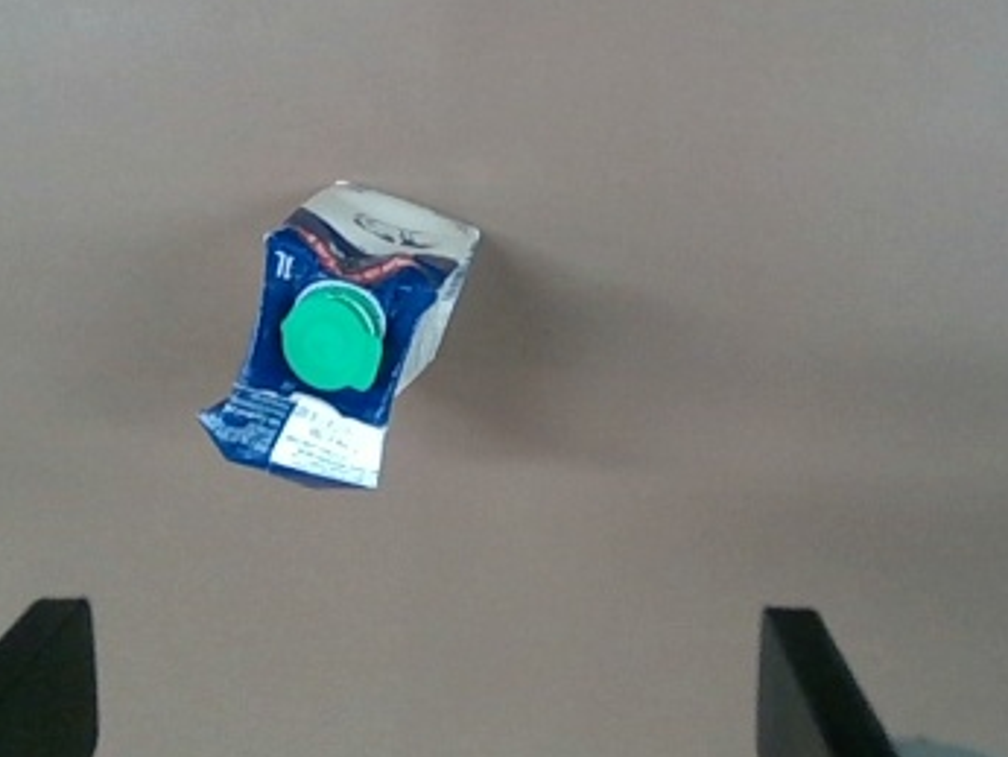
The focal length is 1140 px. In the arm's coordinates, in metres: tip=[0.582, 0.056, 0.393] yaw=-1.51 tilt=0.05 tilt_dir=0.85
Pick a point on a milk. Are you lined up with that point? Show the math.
Milk: pixel (337, 337)
Where the gripper would land: (509, 279)
Offset right in the picture ≈ -0.050 m
Offset up in the picture ≈ 0.008 m, ignoring height (the point only appears below the landing spot because of the viewpoint)
Picture right, in the arm's axes = (cos(yaw), sin(yaw)) = (cos(-1.51), sin(-1.51)) = (0.061, -0.998)
Picture up, in the arm's axes = (-sin(yaw), cos(yaw)) = (0.998, 0.061)
Move = offset right × picture right + offset up × picture up = -0.050 × (0.061, -0.998) + 0.008 × (0.998, 0.061) = (0.005, 0.050) m
Goal = tip + move = (0.582, 0.056) + (0.005, 0.050) = (0.587, 0.106) m
Length of the move = √(0.005² + 0.050²) = 0.050 m
Lined up (within 0.02 m)? 0.050 ≥ 0.02, so no
